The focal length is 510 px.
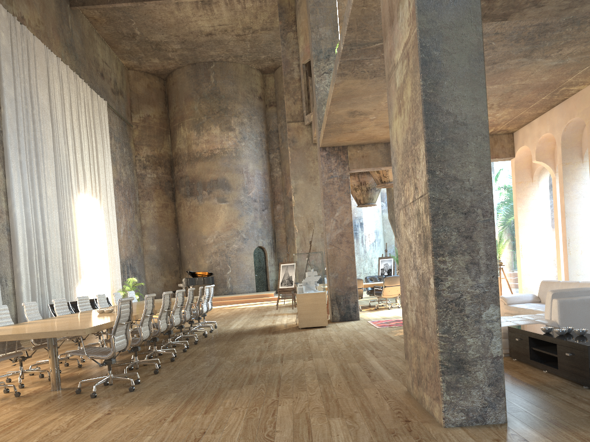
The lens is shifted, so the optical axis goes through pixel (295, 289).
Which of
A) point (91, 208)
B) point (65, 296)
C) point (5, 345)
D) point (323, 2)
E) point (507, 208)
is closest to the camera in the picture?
point (5, 345)

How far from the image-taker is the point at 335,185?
11.1 metres

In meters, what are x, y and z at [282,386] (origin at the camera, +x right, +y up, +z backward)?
(-0.13, -1.00, -5.20)

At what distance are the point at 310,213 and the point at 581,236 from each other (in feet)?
33.1

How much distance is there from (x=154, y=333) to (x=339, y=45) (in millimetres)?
4667

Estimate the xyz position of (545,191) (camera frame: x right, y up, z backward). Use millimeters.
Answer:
(14287, 5601, -28897)

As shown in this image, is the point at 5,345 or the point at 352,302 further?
the point at 352,302

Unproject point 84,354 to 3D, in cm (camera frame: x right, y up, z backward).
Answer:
(-224, -70, -538)

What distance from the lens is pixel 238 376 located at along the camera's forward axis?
5885 mm

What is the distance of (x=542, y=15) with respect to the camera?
4.47 m

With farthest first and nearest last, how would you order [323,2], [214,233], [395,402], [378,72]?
1. [214,233]
2. [323,2]
3. [378,72]
4. [395,402]

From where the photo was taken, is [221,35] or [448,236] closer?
[448,236]

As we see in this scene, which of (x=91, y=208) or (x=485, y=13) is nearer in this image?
(x=485, y=13)

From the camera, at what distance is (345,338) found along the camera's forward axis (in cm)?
849

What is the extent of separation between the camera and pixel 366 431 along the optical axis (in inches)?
141

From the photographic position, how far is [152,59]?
23549 mm

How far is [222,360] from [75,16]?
56.5 ft

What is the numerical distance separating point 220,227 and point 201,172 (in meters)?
2.82

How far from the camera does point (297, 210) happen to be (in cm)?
1805

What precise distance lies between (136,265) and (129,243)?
119 centimetres

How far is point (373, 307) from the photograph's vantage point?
1446 cm

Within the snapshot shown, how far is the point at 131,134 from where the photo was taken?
24168mm

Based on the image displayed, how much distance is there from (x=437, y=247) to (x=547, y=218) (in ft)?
94.2
